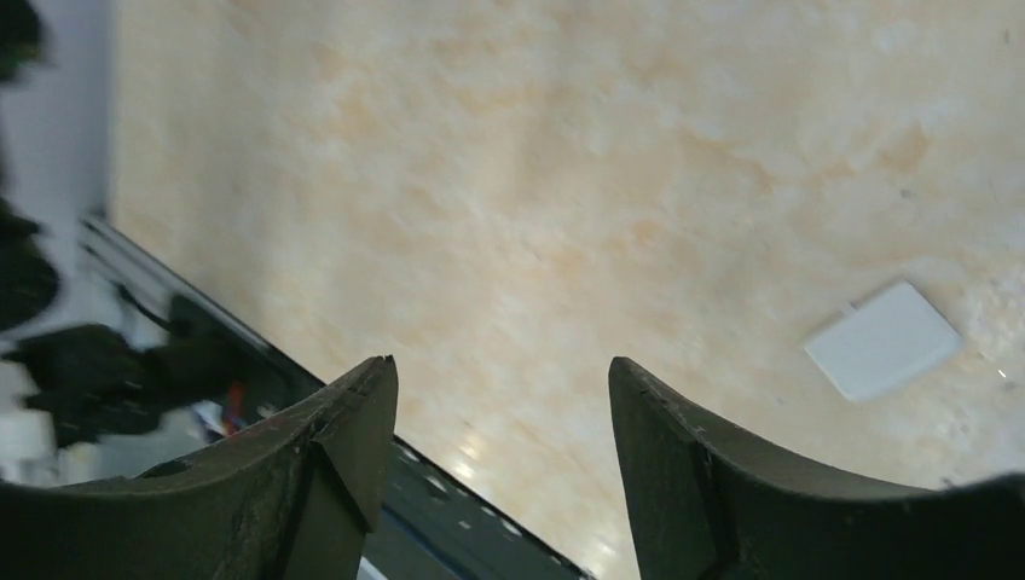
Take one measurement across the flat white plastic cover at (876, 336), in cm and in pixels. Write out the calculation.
True size ≈ 4.0 cm
Edge pixels: (849, 303), (911, 379)
Size in the image = sqrt((911 - 849)^2 + (379 - 303)^2) = 98 px
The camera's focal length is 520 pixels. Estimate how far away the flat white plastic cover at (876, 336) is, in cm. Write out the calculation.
Depth = focal length * true size / size in the image = 520 * 4.0 / 98 = 21.2 cm
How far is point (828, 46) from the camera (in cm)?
21.8
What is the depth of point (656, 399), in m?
0.106
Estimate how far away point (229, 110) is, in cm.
44.3
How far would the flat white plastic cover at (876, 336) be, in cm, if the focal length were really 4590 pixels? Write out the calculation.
Depth = focal length * true size / size in the image = 4590 * 4.0 / 98 = 187.3 cm
